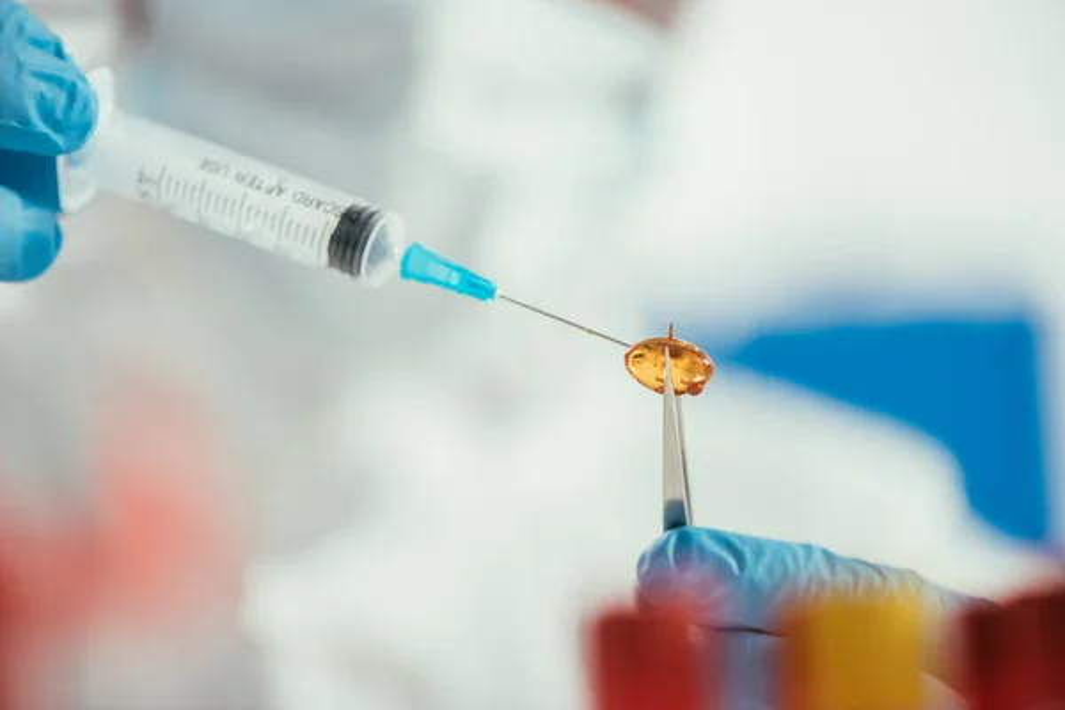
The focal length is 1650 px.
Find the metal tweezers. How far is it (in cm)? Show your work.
Pixel: (673, 458)
Endpoints: (668, 348), (677, 526)
Size in pixels = sqrt((677 - 668)^2 + (526 - 348)^2) = 178 px
Real size: about 3.5 cm
Depth = focal length * real size / size in pixels = 1650 * 3.5 / 178 = 32.4 cm
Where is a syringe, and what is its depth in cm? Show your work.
Pixel: (256, 201)
Endpoints: (91, 142), (623, 345)
Size in pixels = sqrt((623 - 91)^2 + (345 - 142)^2) = 569 px
Real size: about 11.6 cm
Depth = focal length * real size / size in pixels = 1650 * 11.6 / 569 = 33.6 cm
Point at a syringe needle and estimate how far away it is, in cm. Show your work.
Pixel: (561, 320)
Endpoints: (496, 293), (629, 347)
Size in pixels = sqrt((629 - 496)^2 + (347 - 293)^2) = 144 px
Real size: about 2.9 cm
Depth = focal length * real size / size in pixels = 1650 * 2.9 / 144 = 33.2 cm
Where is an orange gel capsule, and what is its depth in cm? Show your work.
Pixel: (678, 359)
Endpoints: (625, 355), (712, 373)
Size in pixels = sqrt((712 - 625)^2 + (373 - 355)^2) = 89 px
Real size: about 1.8 cm
Depth = focal length * real size / size in pixels = 1650 * 1.8 / 89 = 33.4 cm
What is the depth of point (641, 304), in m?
0.336
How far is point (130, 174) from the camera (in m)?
0.343
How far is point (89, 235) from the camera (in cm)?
35.1
